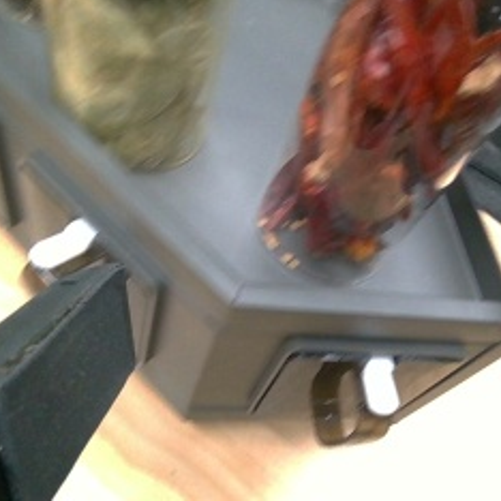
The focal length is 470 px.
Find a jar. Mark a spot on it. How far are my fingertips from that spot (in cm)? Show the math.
Where the fingertips would meet: pixel (342, 271), depth ≈ 11.2 cm
Jar: pixel (133, 41), depth ≈ 16.5 cm
Ahead = object depth - fingertip depth = 16.5 - 11.2 = 5.3 cm
Right of the fingertips ≈ -7.0 cm
Down from the fingertips ≈ -7.9 cm
Total distance = √(ahead² + right² + down²) = √(5.3² + (-7.0)² + (-7.9)²) = 11.8 cm
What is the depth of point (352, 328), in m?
0.184
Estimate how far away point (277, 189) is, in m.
0.193
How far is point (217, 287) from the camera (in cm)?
15.9
